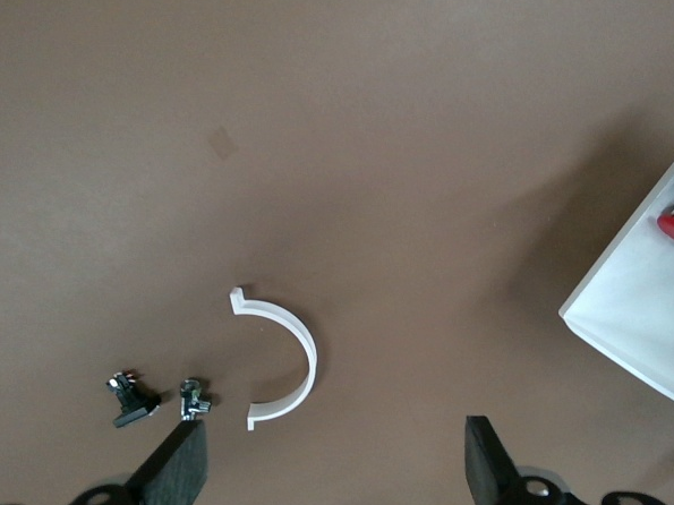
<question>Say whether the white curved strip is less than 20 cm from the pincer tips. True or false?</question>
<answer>false</answer>
